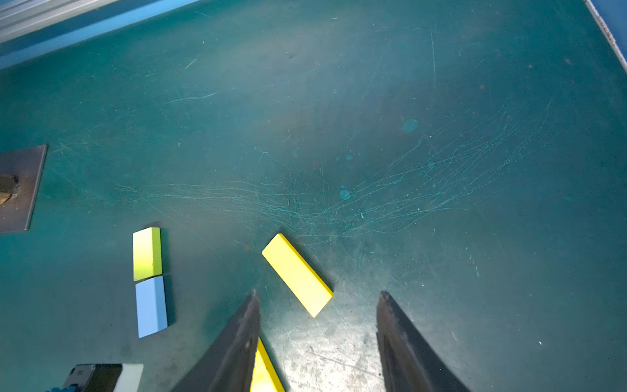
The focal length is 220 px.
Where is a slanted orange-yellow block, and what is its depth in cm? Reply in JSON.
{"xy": [288, 263], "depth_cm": 25.9}
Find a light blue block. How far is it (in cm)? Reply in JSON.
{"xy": [149, 290], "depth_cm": 28.3}
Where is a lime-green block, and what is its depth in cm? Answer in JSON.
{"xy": [147, 238], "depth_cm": 30.0}
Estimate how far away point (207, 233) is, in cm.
30.1
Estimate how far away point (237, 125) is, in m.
0.331
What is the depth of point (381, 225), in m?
0.262
